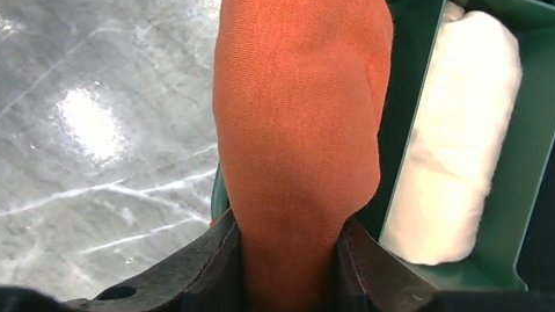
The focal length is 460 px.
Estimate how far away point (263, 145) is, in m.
0.104
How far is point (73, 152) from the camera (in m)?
0.217
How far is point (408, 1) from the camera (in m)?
0.180
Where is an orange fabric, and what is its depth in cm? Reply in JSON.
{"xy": [302, 56], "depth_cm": 10.3}
